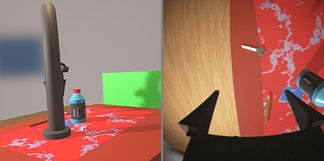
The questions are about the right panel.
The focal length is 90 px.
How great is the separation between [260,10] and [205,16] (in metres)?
1.11

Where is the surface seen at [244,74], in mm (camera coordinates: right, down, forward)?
(1, -15, 218)

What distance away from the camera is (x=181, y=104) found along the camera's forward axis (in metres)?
1.47

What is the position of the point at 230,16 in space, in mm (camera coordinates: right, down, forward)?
(-30, -140, 160)

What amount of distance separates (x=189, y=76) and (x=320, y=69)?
1.48 metres

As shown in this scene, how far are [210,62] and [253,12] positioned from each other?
1100mm

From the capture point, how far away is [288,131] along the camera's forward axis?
34.1cm

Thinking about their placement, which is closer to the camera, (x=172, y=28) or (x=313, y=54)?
(x=313, y=54)

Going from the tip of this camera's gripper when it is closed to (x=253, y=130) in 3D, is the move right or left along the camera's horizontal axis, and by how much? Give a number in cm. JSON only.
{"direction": "right", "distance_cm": 2.5}

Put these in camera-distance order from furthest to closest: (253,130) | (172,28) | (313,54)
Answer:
(172,28) → (253,130) → (313,54)

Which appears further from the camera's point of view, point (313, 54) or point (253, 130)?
point (253, 130)

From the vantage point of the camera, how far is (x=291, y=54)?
0.641 ft

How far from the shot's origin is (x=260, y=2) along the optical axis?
0.14m

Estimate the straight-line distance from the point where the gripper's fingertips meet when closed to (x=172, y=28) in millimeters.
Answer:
1545

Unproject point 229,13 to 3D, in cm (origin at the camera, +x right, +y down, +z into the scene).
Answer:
(-18.1, -81.1, 88.5)

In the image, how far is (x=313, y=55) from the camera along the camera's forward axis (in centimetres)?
19.4

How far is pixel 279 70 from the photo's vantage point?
21.5 centimetres

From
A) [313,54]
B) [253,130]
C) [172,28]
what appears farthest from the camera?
[172,28]

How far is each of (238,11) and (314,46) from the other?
8.56 inches

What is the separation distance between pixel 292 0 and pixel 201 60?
1.22m

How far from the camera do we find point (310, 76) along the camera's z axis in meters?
0.18

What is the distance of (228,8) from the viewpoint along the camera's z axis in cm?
84.9

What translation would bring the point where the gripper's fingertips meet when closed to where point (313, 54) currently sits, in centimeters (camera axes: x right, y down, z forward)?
(18.2, -9.1, 6.1)

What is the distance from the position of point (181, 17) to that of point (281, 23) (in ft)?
4.60

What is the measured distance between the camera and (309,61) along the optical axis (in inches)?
7.94
